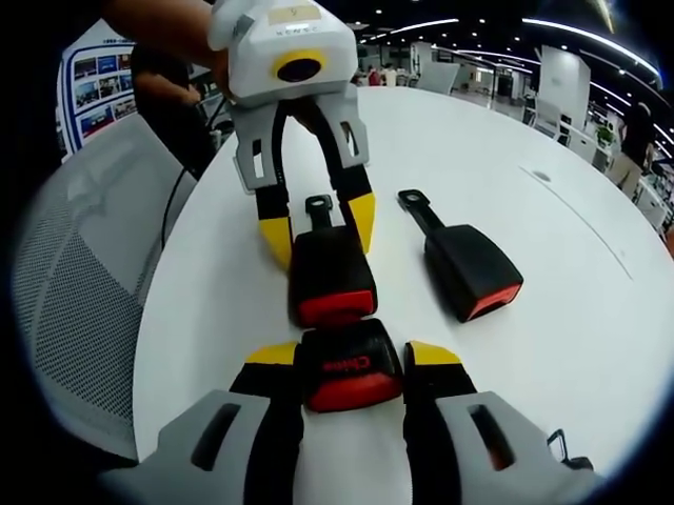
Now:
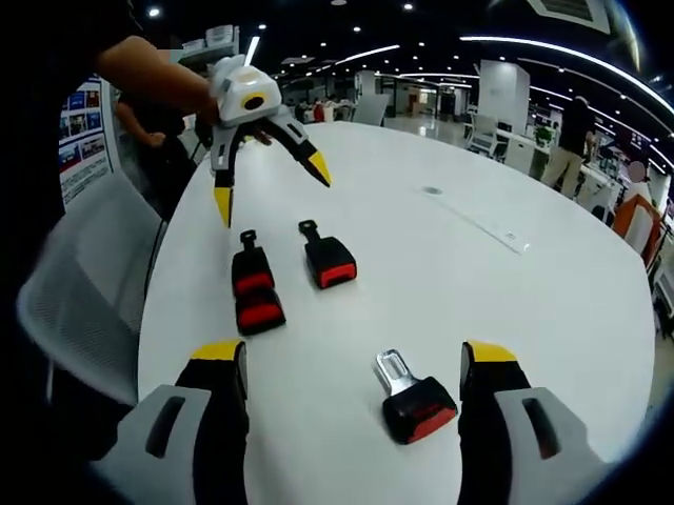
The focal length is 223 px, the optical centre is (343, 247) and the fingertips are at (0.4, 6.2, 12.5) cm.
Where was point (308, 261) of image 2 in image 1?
[428, 261]
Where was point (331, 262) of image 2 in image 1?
[489, 280]
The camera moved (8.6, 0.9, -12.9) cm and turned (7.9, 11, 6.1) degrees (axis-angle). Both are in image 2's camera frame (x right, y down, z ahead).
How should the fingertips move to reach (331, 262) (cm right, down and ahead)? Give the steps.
In image 1: (489, 280)
Lens distortion: too large to triangulate
Depth by eye ≈ 25.9 cm
Right of the camera = (x - centre x) × depth / focal length = (331 - 343) × 25.9 / 223 = -1.4 cm
Down from the camera = (y - centre y) × depth / focal length = (262 - 247) × 25.9 / 223 = 1.7 cm
From the fingertips = (right, down, depth) - fingertips = (-1.4, 1.7, 25.9) - (0.4, 6.2, 12.5) = (-1.8, -4.5, 13.4) cm
Between the fingers? no
